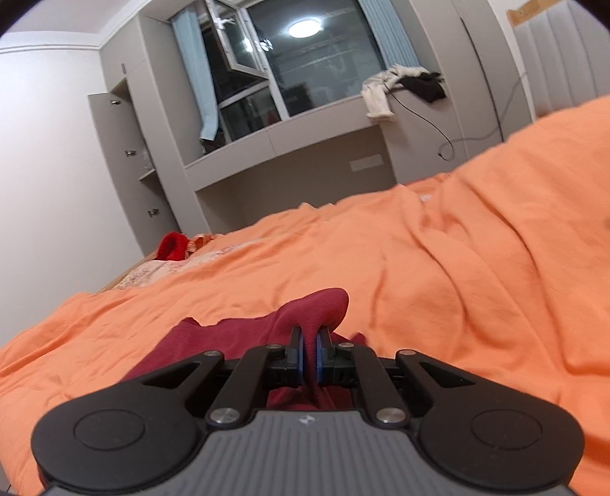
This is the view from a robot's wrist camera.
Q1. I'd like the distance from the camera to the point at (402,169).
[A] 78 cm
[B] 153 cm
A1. B

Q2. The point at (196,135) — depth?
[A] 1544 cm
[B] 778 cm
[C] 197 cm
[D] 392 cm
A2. C

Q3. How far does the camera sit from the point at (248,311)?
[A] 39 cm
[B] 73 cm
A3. A

